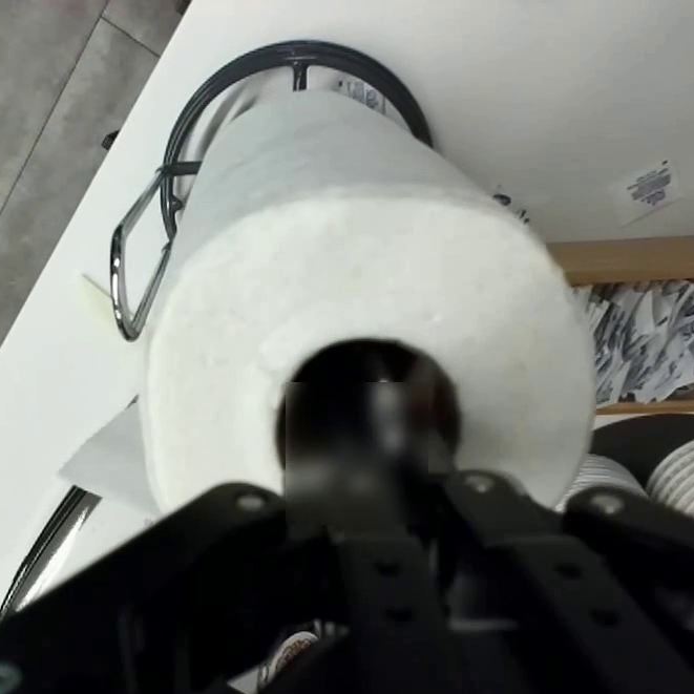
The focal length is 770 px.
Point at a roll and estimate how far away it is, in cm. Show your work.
Location: (236, 273)
Edges: (155, 304), (573, 294)
Span in pixels = sqrt((573 - 155)^2 + (304 - 294)^2) = 418 px
Real span: about 8.8 cm
Distance = focal length * real span / span in pixels = 770 * 8.8 / 418 = 16.2 cm
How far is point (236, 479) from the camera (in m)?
0.182
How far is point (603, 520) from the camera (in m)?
0.115
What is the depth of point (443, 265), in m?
0.159
